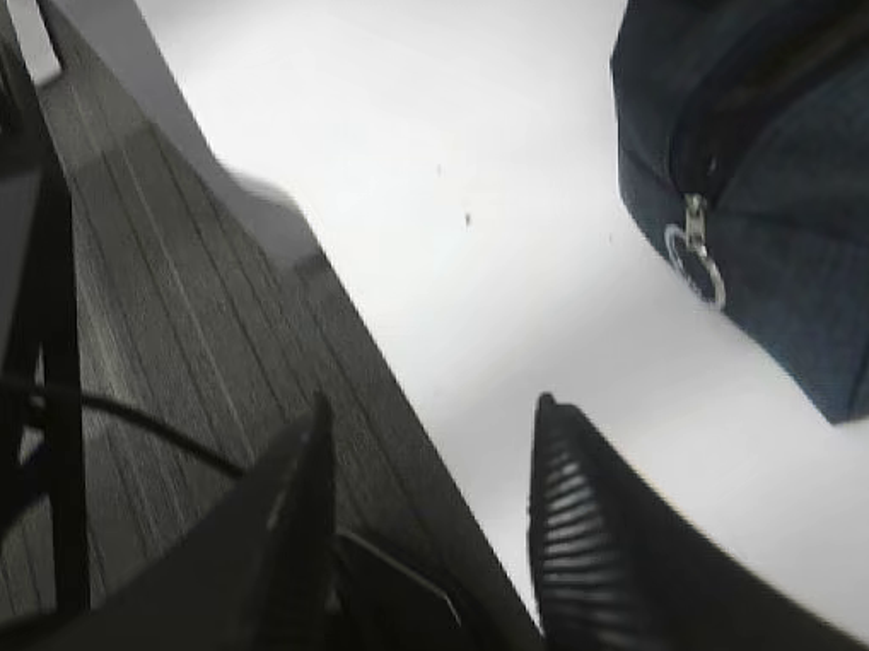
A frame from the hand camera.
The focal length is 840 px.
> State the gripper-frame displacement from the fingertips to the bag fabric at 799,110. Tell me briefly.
It's 94 mm right, 26 mm up and 105 mm forward.
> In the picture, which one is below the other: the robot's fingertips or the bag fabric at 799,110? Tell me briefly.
In the picture, the robot's fingertips are below the bag fabric at 799,110.
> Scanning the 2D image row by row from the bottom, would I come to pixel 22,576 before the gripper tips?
Yes.
